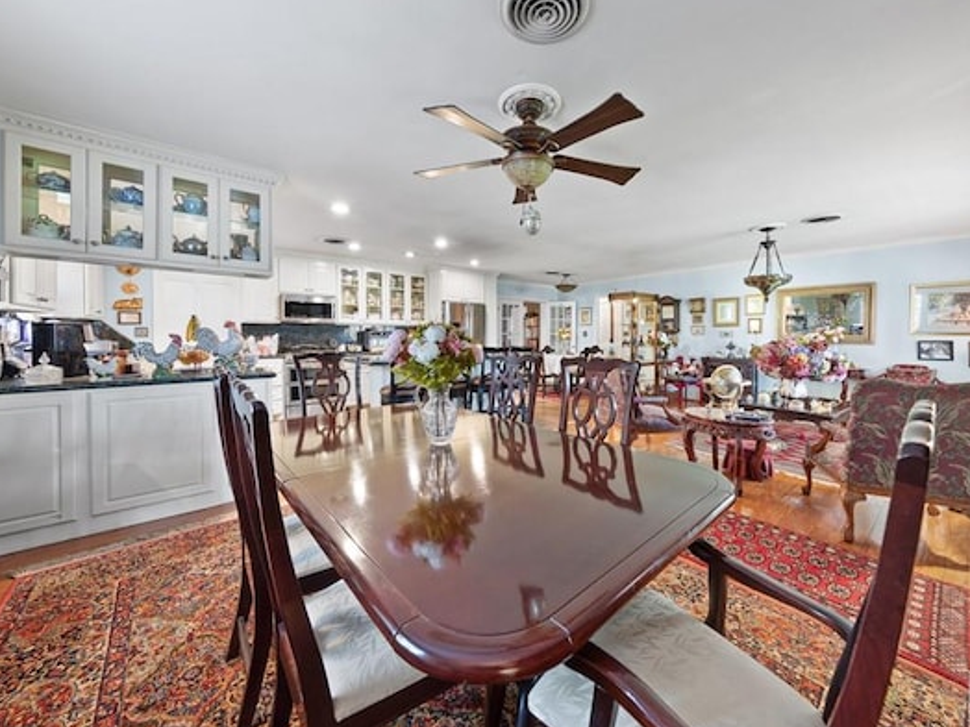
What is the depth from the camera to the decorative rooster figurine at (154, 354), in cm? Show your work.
Opposite edges: (133, 352), (179, 352)
Physical size across the view ≈ 29.9 cm
Size in pixels = 179 − 133 = 46 px
Focal length ≈ 430 px
Distance from the camera = focal length × physical size / size in pixels = 430 × 29.9 / 46 = 279.5 cm
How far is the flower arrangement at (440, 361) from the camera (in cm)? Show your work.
Opposite edges: (390, 358), (481, 358)
Physical size across the view ≈ 34.4 cm
Size in pixels = 481 − 390 = 91 px
Distance from the camera = focal length × physical size / size in pixels = 430 × 34.4 / 91 = 162.5 cm
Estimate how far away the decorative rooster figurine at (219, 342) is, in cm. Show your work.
Opposite edges: (195, 340), (243, 340)
Physical size across the view ≈ 33.5 cm
Size in pixels = 243 − 195 = 48 px
Distance from the camera = focal length × physical size / size in pixels = 430 × 33.5 / 48 = 300.1 cm
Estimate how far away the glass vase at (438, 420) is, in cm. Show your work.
Opposite edges: (438, 389), (438, 446)
Physical size across the view ≈ 21.9 cm
Size in pixels = 446 − 389 = 57 px
Distance from the camera = focal length × physical size / size in pixels = 430 × 21.9 / 57 = 165.2 cm
